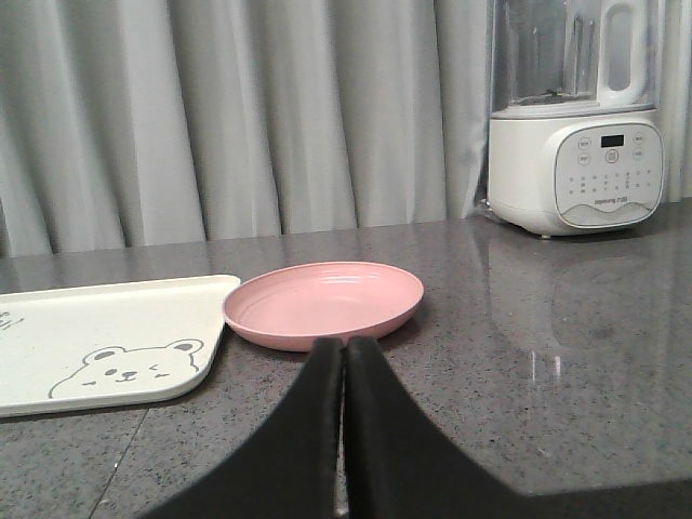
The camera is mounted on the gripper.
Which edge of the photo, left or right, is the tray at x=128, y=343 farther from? right
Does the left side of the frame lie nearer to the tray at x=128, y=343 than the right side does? yes
